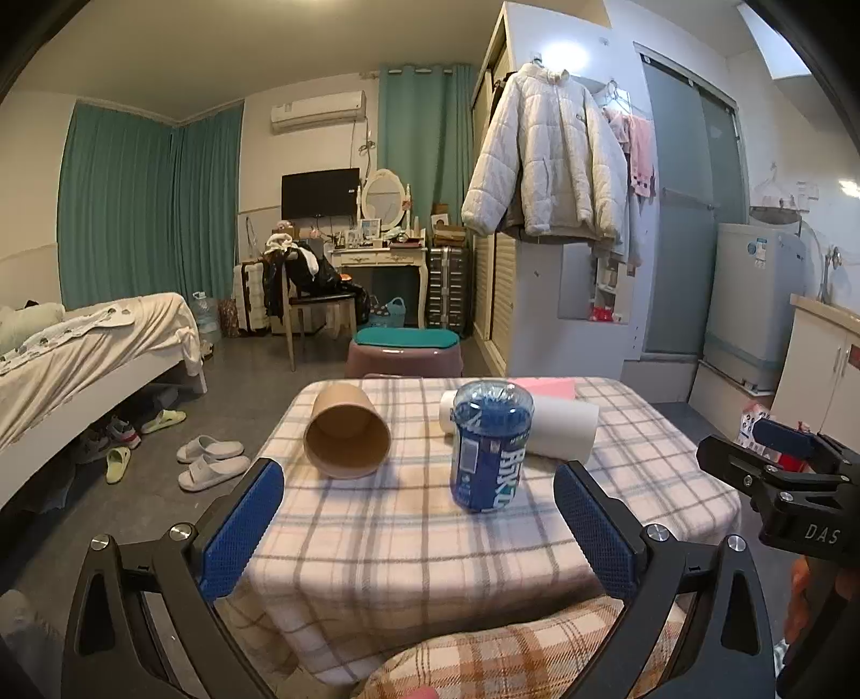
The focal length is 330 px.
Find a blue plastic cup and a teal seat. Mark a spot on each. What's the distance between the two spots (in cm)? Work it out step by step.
Blue plastic cup: at (491, 447), depth: about 26.0 cm
Teal seat: at (408, 338), depth: about 97.8 cm
Difference across the image: about 17.5 cm
Depth difference = 97.8 - 26.0 = 71.8 cm
Total distance = sqrt(difference across the image^2 + depth difference^2) = sqrt(17.5^2 + 71.8^2) = 73.9 cm
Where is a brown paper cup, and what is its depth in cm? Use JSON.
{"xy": [347, 433], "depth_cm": 39.7}
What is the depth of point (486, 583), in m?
0.212
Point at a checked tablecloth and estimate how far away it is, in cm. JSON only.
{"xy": [409, 516], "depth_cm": 28.3}
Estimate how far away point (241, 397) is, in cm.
162.6
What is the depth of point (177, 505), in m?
0.836
